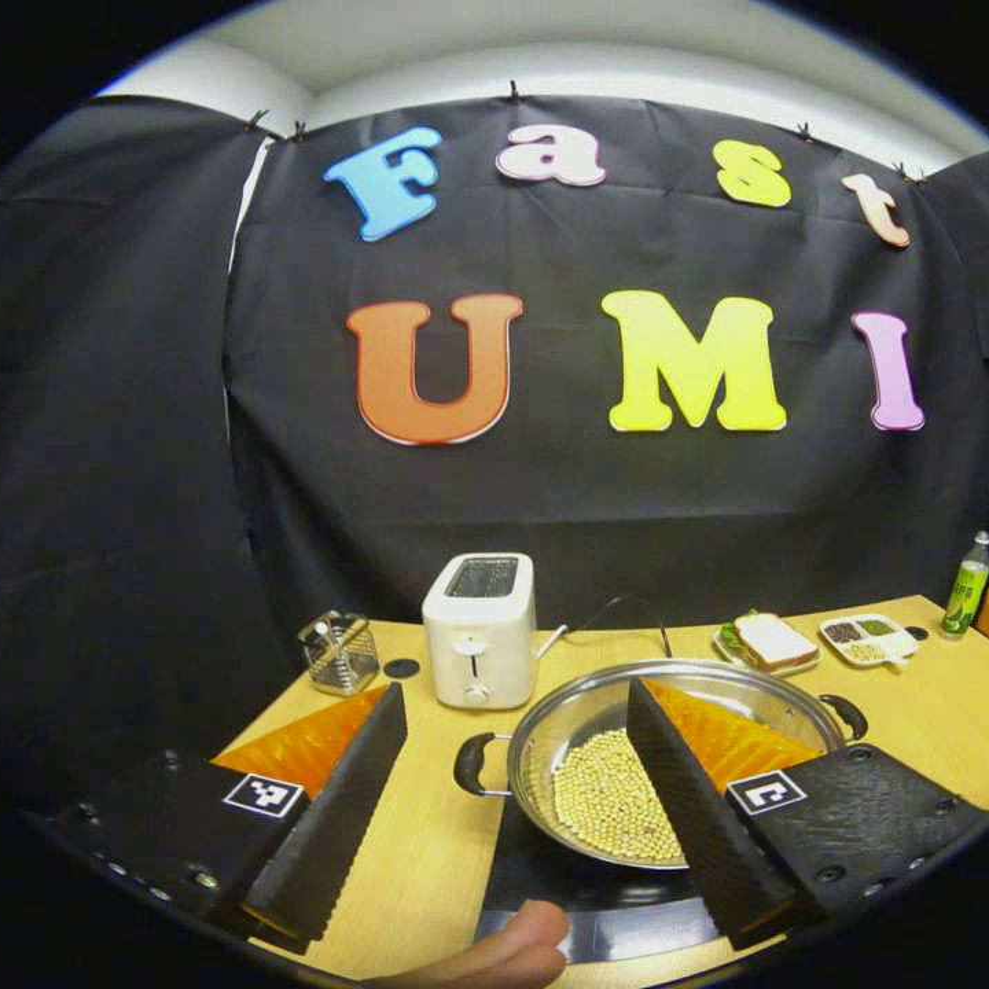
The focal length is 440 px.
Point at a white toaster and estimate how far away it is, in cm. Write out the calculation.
Position in the image: (478, 629)
Edge pixels: (426, 631), (536, 631)
Apparent size = 536 - 426 = 110 px
True size: about 12.0 cm
Depth = focal length * true size / apparent size = 440 * 12.0 / 110 = 48.0 cm
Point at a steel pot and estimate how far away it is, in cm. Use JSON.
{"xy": [559, 723], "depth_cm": 31.7}
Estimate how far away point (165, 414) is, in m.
0.52
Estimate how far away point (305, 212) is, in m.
0.64
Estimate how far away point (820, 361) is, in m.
0.68
